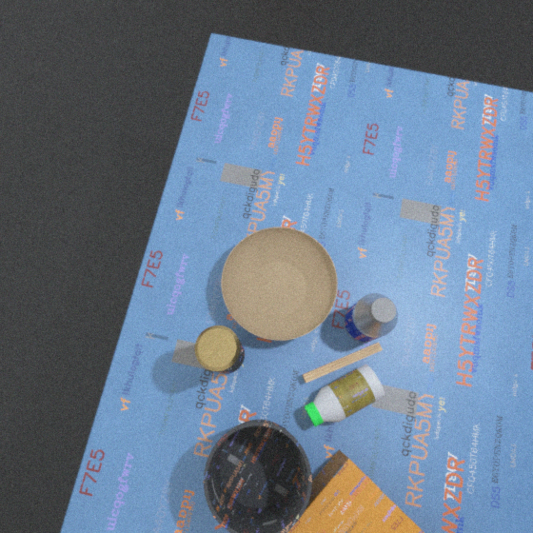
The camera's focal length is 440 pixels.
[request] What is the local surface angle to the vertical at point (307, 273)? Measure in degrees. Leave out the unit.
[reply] 57
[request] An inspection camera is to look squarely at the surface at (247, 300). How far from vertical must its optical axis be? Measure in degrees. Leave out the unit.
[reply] 33
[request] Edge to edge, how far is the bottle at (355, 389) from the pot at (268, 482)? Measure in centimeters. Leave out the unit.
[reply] 3
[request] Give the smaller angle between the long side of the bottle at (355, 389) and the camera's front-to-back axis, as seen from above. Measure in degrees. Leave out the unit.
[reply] 61
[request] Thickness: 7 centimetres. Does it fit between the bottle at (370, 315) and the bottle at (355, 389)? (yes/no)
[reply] no
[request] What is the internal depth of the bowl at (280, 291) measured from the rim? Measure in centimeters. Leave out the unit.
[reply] 4
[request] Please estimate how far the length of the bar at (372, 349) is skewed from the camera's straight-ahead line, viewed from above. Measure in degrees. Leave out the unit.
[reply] 67
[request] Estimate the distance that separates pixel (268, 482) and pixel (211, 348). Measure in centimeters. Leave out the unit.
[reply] 22
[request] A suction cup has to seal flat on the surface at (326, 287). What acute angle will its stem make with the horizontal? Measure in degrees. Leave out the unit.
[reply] 42
